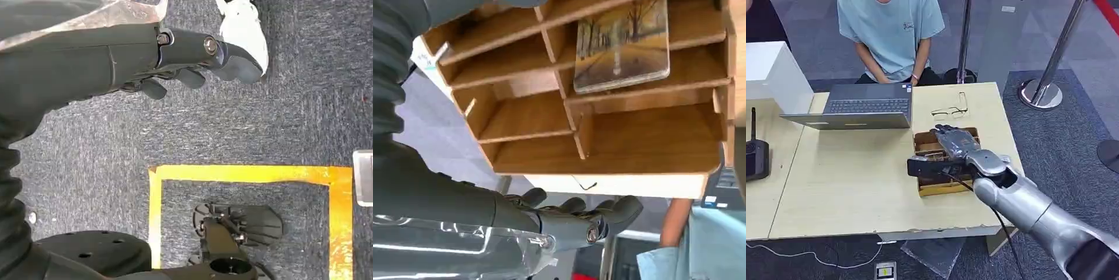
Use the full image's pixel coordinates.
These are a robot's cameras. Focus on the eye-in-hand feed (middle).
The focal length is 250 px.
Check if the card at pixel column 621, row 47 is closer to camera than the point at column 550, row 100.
Yep.

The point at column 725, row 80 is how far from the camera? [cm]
Looks like 13.4 cm.

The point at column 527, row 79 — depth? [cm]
Around 24.2 cm.

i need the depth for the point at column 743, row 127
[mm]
The depth is 306 mm.

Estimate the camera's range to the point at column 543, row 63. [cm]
The point at column 543, row 63 sits about 17.7 cm away.

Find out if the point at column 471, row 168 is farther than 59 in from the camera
Yep.

